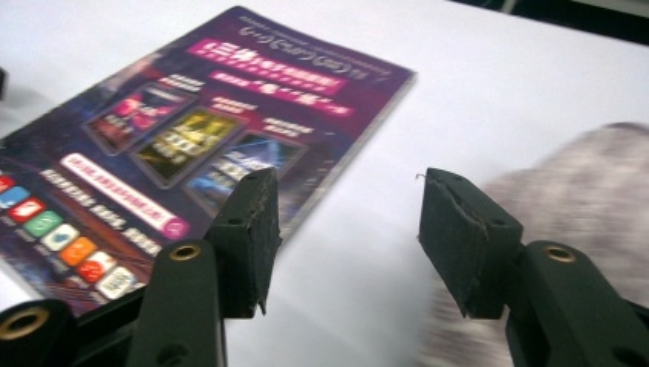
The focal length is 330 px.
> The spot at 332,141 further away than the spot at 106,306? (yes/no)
Yes
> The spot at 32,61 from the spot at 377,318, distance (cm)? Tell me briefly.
I get 34.2 centimetres.
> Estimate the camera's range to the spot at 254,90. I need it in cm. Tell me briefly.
Close to 24.5 centimetres.
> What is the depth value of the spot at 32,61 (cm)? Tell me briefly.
28.0 centimetres, roughly.
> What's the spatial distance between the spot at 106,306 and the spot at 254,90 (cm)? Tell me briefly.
Straight line: 20.3 centimetres.
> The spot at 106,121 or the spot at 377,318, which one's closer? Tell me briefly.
The spot at 377,318 is in front.
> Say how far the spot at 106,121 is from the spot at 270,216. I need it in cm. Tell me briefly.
My estimate is 18.9 centimetres.
